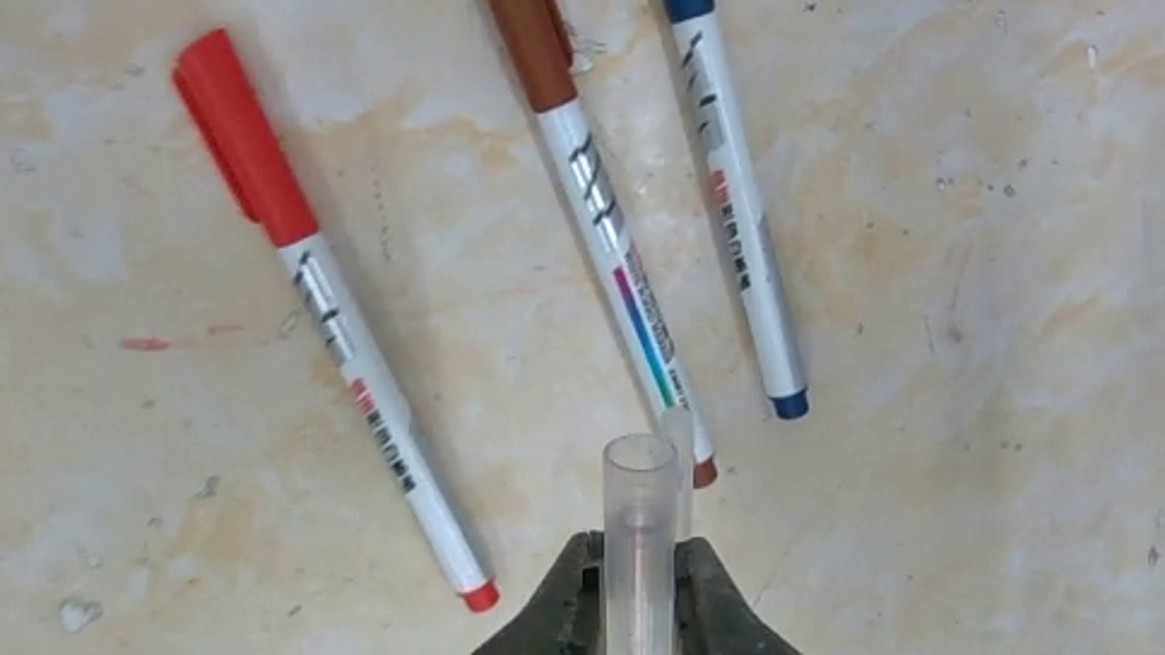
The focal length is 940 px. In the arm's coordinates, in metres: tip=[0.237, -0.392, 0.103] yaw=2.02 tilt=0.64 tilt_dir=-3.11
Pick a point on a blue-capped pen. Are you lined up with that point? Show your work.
Blue-capped pen: at (730, 201)
Going straight down, the gripper lands at: (644, 562)
Gap right in the image ~ 0.045 m
Gap up in the image ~ 0.052 m
Image right, in the arm's axes = (cos(yaw), sin(yaw)) = (cos(2.02), sin(2.02)) = (-0.434, 0.901)
Image up, in the arm's axes = (-sin(yaw), cos(yaw)) = (-0.901, -0.434)
Move = gap right * image right + gap up * image up = 0.045 * (-0.434, 0.901) + 0.052 * (-0.901, -0.434) = (-0.066, 0.018) m
Target = tip + move = (0.237, -0.392) + (-0.066, 0.018) = (0.171, -0.374) m
Distance to move = sqrt((-0.066)**2 + 0.018**2) = 0.068 m
Lined up (within 0.02 m)? 0.068 >= 0.02, so no
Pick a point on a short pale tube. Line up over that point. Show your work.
Short pale tube: at (639, 463)
Going straight down, the gripper lands at: (644, 562)
Gap right in the image ~ 0.000 m
Gap up in the image ~ 0.016 m
Image right, in the arm's axes = (cos(yaw), sin(yaw)) = (cos(2.02), sin(2.02)) = (-0.434, 0.901)
Image up, in the arm's axes = (-sin(yaw), cos(yaw)) = (-0.901, -0.434)
Move = gap right * image right + gap up * image up = 0.000 * (-0.434, 0.901) + 0.016 * (-0.901, -0.434) = (-0.014, -0.007) m
Target = tip + move = (0.237, -0.392) + (-0.014, -0.007) = (0.223, -0.399) m
Distance to move = sqrt((-0.014)**2 + (-0.007)**2) = 0.016 m
Lined up before moving (within 0.02 m)? 0.016 < 0.02, so yes
